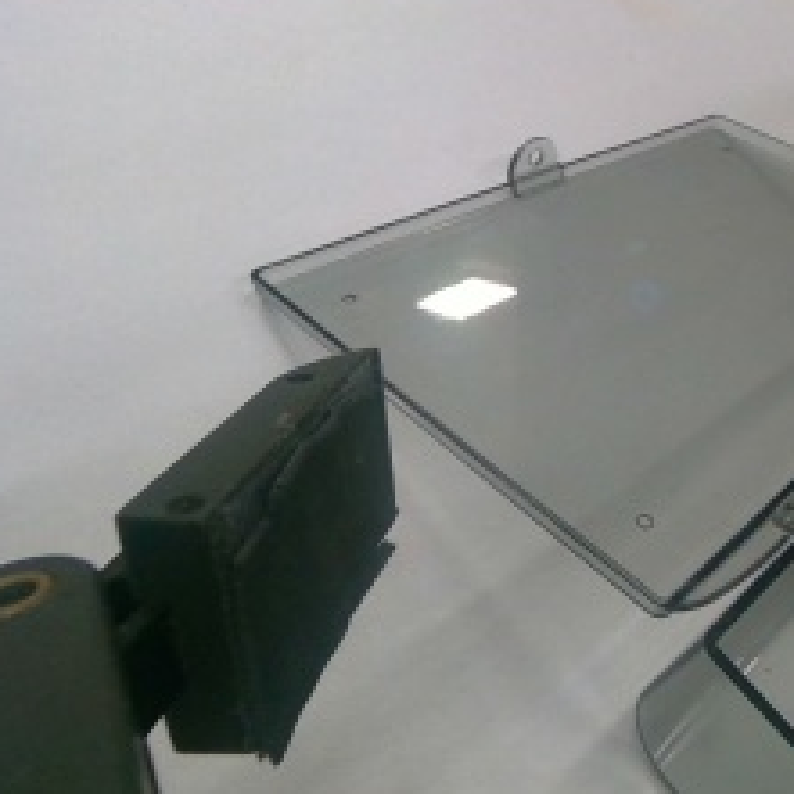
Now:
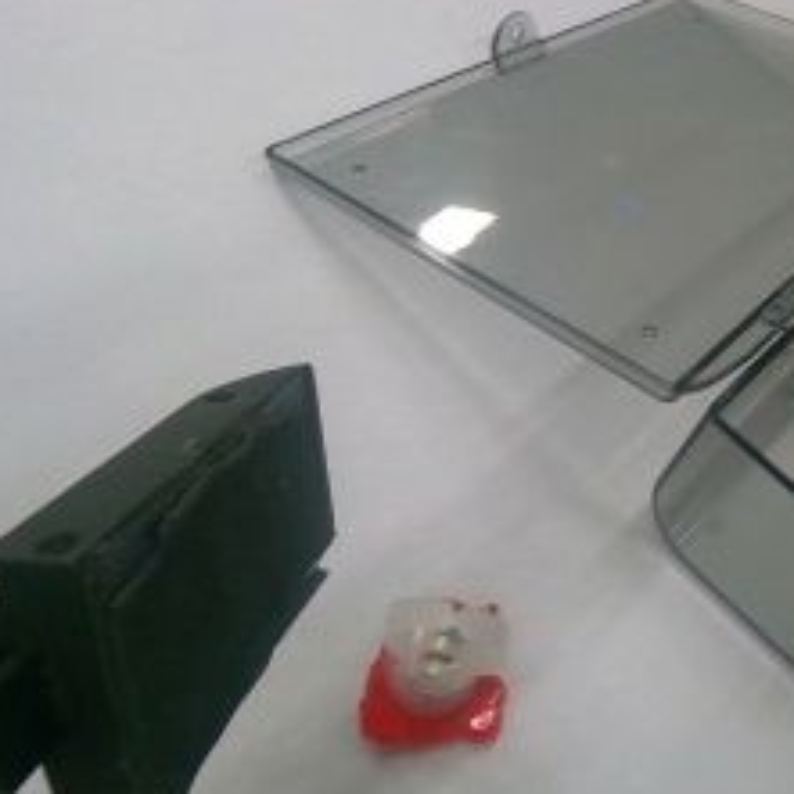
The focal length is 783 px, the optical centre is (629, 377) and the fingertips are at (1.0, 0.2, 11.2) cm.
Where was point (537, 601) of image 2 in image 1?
out of view
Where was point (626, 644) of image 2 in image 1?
out of view
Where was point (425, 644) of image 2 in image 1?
out of view
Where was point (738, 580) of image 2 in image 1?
out of view
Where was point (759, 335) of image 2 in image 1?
[769, 542]
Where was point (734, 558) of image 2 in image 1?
[723, 793]
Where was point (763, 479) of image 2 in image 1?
[762, 724]
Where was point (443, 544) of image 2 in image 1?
[389, 753]
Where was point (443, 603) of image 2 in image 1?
out of view
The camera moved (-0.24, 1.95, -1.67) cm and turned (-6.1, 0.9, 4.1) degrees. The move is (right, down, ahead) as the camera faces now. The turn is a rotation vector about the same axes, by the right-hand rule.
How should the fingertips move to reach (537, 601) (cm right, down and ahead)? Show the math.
In image 1: out of view, so can't triangulate
Depth by eye ~ 15.4 cm
Right of the camera = (x - centre x) * depth / focal length = (537 - 629) * 15.4 / 783 = -1.8 cm
Down from the camera = (y - centre y) * depth / focal length = (601 - 377) * 15.4 / 783 = 4.4 cm
Offset = (right, down, depth) - fingertips = (-1.8, 4.4, 15.4) - (1.0, 0.2, 11.2) = (-2.8, 4.2, 4.2) cm
Would closing now pinch that exact spot? no
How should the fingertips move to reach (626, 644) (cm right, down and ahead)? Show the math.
In image 1: out of view, so can't triangulate
Depth by eye ~ 15.5 cm
Right of the camera = (x - centre x) * depth / focal length = (626 - 629) * 15.5 / 783 = -0.1 cm
Down from the camera = (y - centre y) * depth / focal length = (644 - 377) * 15.5 / 783 = 5.3 cm
Offset = (right, down, depth) - fingertips = (-0.1, 5.3, 15.5) - (1.0, 0.2, 11.2) = (-1.1, 5.1, 4.3) cm
Would closing now pinch that exact spot? no
